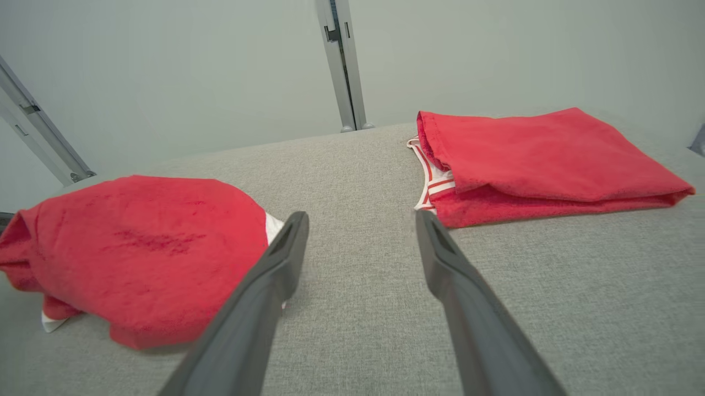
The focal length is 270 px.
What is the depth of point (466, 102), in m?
0.767
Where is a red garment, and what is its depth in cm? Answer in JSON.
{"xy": [135, 249], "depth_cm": 20.6}
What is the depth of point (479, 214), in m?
0.235
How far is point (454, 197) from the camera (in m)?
0.243
